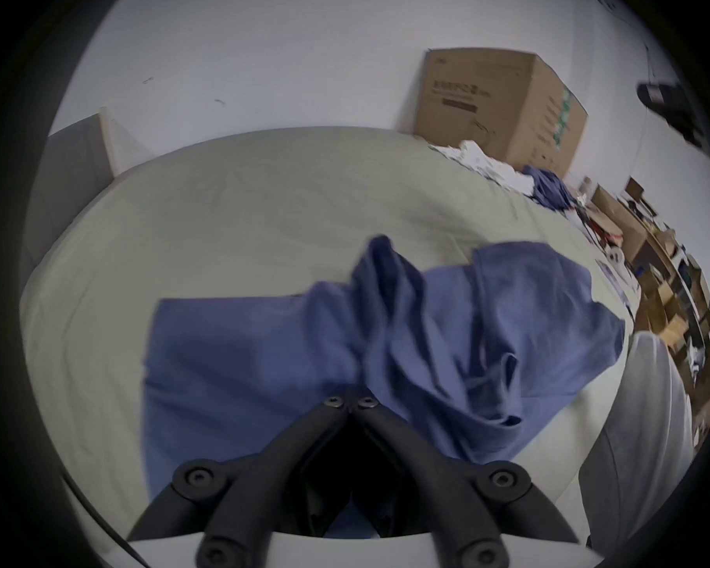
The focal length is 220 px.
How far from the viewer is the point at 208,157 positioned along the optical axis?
1.484 ft

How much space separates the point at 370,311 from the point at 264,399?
86 mm

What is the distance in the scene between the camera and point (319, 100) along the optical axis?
753 mm

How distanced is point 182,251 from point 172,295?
6.5cm

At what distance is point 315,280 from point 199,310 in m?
0.099

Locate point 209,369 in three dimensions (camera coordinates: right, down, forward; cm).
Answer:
(-9.4, 5.5, 11.6)

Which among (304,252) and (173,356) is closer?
(173,356)

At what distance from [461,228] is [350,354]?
240 mm

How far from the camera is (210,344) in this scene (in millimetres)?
125

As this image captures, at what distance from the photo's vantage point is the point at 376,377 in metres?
0.121

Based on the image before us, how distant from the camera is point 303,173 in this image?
1.150 feet

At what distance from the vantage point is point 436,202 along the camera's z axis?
1.067ft

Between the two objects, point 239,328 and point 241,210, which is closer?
point 239,328

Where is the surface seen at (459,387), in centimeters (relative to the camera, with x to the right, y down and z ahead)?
(6.7, 6.6, 12.2)

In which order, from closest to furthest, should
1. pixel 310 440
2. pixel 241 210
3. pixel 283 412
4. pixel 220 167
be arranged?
pixel 310 440
pixel 283 412
pixel 241 210
pixel 220 167

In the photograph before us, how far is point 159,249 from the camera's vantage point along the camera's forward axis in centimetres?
19.1

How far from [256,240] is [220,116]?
0.937 metres

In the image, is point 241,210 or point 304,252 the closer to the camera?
point 304,252

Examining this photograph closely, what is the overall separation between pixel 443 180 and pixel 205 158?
1.958ft

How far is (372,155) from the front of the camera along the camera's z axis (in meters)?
0.475

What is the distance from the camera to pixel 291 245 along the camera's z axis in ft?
0.694

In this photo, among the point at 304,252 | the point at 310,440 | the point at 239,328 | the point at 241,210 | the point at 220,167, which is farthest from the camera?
the point at 220,167

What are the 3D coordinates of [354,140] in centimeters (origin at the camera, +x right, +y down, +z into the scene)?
(0.0, -44.6, 59.6)
